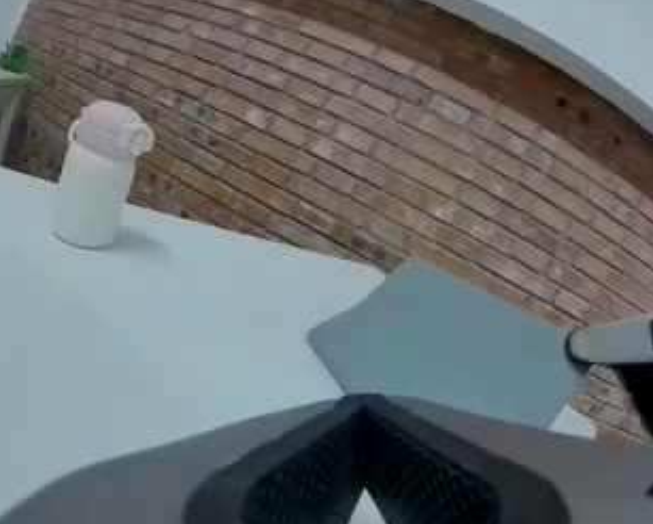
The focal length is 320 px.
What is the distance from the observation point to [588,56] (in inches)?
19.87

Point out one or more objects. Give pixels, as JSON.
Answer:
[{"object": "tilted cover", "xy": [447, 337]}]

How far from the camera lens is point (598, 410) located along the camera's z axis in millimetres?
748

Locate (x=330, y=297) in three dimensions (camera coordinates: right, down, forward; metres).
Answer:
(0.006, 0.053, 0.484)

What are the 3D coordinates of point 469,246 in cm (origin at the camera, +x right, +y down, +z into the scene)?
(35.9, -3.6, 76.4)

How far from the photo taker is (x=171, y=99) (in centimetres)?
87.4

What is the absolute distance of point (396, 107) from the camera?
0.747 metres

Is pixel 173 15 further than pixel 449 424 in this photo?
Yes

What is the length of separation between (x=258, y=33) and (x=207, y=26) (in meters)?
0.186

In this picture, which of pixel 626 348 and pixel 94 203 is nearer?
pixel 626 348

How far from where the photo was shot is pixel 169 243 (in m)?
0.387

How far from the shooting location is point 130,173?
28.3cm

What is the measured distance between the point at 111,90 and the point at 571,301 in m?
1.581

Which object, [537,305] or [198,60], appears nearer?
[537,305]

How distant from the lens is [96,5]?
89.3cm

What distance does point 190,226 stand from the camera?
470mm

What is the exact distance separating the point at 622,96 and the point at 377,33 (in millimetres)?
653

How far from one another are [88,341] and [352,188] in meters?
0.695
